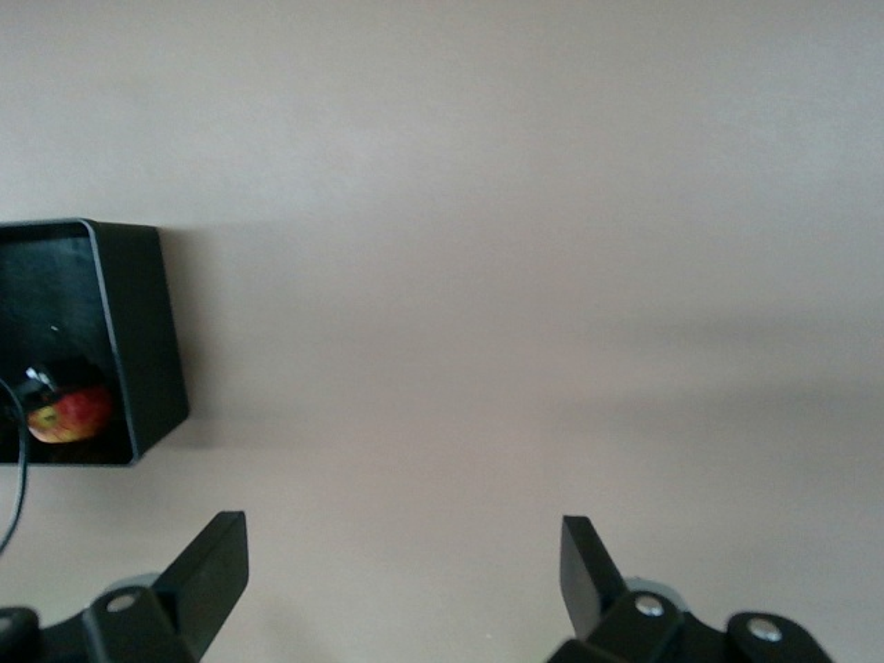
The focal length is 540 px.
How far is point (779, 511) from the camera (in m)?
0.544
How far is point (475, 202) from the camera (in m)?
0.523
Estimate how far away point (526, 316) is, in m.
0.540
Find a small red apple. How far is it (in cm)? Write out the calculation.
Pixel: (80, 413)
Edge pixels: (65, 393), (79, 440)
Size in the image = √((79 − 65)² + (440 − 393)²) = 49 px
Physical size ≈ 5.3 cm
Distance = focal length × physical size ÷ size in the image = 540 × 5.3 ÷ 49 = 58.4 cm
